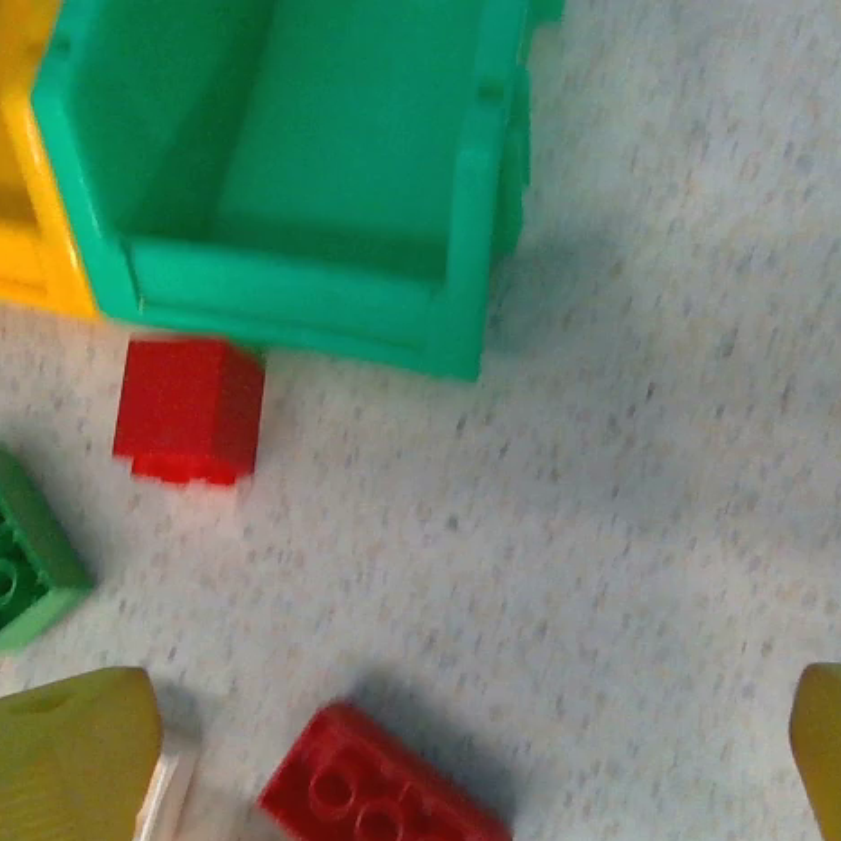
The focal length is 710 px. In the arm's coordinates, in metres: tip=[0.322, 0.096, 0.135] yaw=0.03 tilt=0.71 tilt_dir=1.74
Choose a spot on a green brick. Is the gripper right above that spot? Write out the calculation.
Green brick: at (4, 567)
Going straight down, the gripper lands at: (520, 653)
Gap right in the picture ≈ -0.158 m
Gap up in the picture ≈ 0.026 m
Picture right, in the arm's axes = (cos(yaw), sin(yaw)) = (cos(0.03), sin(0.03)) = (1.000, 0.030)
Picture up, in the arm's axes = (-sin(yaw), cos(yaw)) = (-0.030, 1.000)
Move = gap right × picture right + gap up × picture up = -0.158 × (1.000, 0.030) + 0.026 × (-0.030, 1.000) = (-0.159, 0.021) m
Goal = tip + move = (0.322, 0.096) + (-0.159, 0.021) = (0.163, 0.117) m
Distance to move = √((-0.159)² + 0.021²) = 0.160 m
Lined up (within 0.02 m)? 0.160 ≥ 0.02, so no
